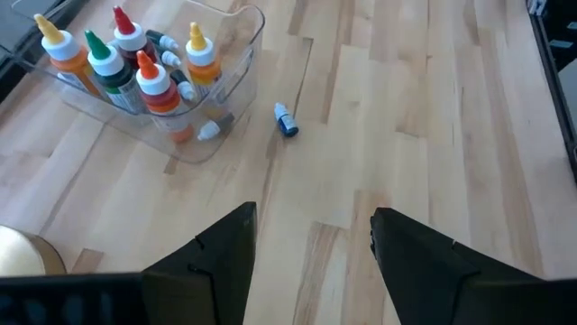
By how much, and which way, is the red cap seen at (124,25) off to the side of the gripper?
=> About 18.2 cm to the left.
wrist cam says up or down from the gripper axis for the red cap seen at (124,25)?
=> Move up in the image.
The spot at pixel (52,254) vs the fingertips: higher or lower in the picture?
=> In the picture, the spot at pixel (52,254) appears lower than the fingertips.
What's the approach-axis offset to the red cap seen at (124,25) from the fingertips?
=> I'd say 23.1 cm.
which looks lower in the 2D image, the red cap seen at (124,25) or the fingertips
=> The fingertips are lower in the 2D image.
